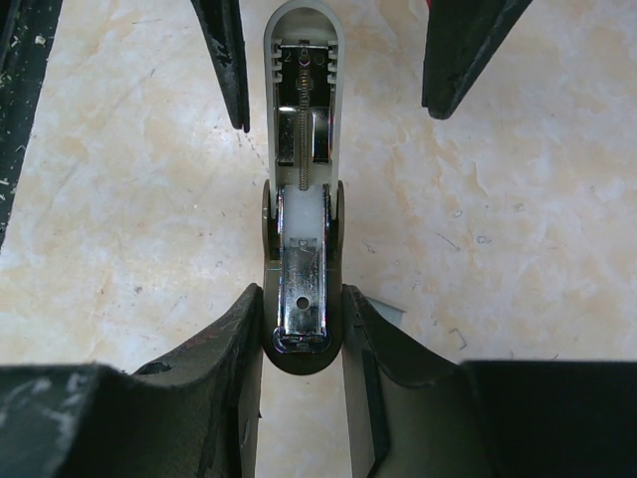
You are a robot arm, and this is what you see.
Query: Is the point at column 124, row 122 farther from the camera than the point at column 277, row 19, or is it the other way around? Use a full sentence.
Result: Of the point at column 124, row 122 and the point at column 277, row 19, the camera is farther from the point at column 124, row 122.
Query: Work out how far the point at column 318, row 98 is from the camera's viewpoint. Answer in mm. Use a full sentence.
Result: The range from the camera to the point at column 318, row 98 is 117 mm.
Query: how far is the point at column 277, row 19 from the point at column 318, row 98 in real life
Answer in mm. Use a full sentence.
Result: The direct distance between the point at column 318, row 98 and the point at column 277, row 19 works out to 25 mm.
